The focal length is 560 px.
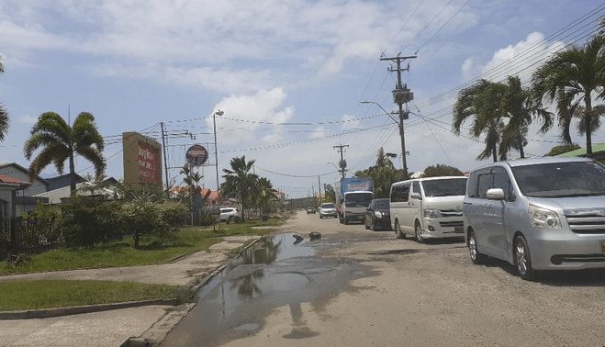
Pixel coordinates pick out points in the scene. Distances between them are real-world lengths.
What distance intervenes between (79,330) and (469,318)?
207 inches

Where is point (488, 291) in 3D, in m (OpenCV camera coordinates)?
(2.88, 1.82, 8.66)

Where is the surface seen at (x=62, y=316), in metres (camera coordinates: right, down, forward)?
(-3.78, 2.25, 8.81)

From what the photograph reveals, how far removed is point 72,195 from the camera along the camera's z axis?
807 inches

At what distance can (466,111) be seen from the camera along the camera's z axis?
27.4m

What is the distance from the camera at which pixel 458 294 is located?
866cm

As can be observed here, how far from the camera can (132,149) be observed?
38.2 meters

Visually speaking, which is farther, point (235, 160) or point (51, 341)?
point (235, 160)

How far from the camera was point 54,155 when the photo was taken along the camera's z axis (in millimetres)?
25174

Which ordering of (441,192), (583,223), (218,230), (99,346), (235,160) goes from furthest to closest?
(235,160) > (218,230) > (441,192) > (583,223) > (99,346)

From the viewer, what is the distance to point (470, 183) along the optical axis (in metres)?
12.1

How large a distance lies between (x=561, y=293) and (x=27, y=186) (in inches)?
782

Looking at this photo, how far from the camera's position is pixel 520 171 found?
32.6 feet

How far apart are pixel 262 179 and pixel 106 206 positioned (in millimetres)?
51644

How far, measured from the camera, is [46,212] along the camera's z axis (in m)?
20.9

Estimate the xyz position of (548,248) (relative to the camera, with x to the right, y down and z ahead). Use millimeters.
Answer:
(3630, 1104, 8279)

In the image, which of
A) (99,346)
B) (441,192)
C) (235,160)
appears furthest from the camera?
(235,160)

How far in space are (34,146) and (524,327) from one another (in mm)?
23322

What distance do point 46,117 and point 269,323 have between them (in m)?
20.5

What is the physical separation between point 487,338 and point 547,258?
278 centimetres

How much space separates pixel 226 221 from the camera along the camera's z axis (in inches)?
2239

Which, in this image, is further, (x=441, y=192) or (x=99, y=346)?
(x=441, y=192)
